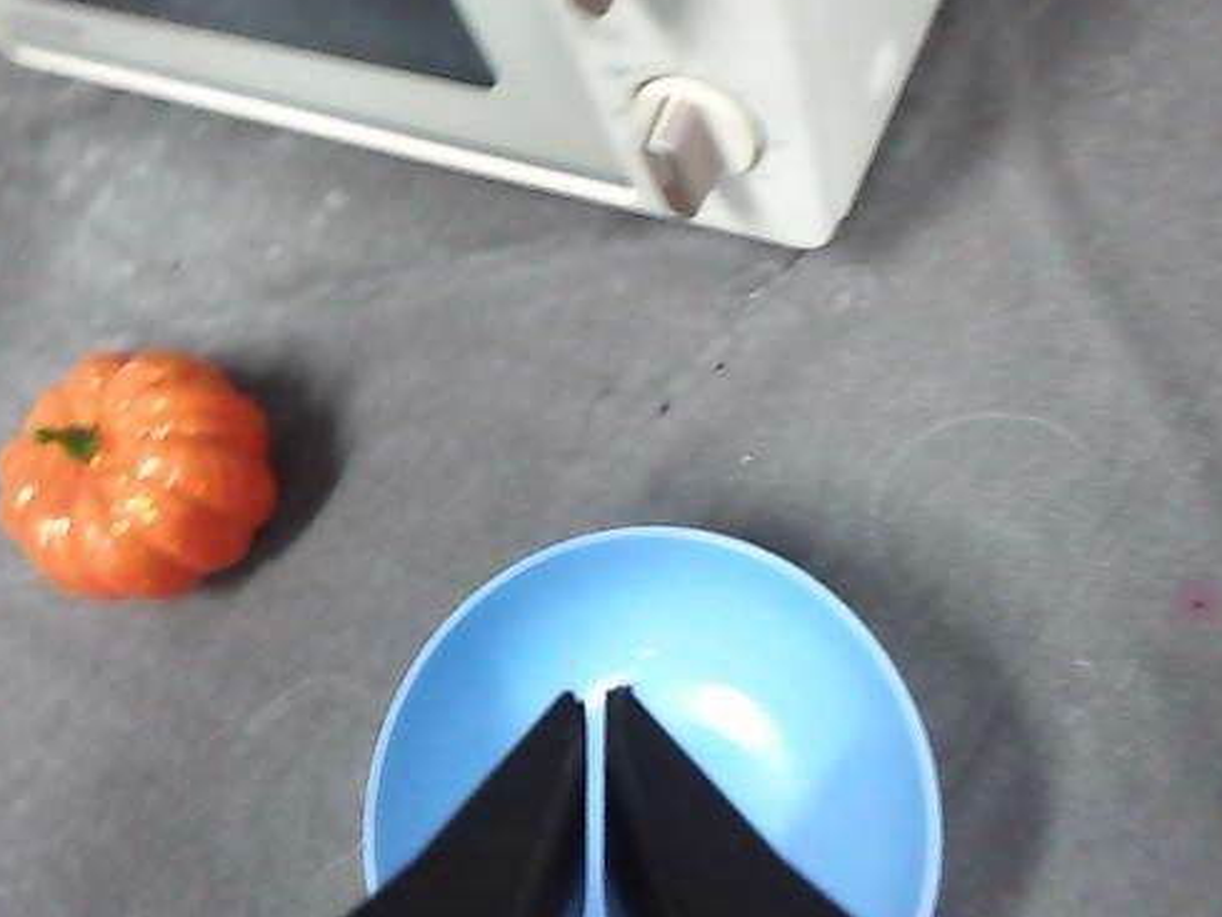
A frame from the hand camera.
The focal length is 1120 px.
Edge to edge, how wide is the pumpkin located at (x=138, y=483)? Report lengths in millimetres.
83 millimetres
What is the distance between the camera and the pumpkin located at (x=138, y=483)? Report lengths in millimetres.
Around 339 millimetres.
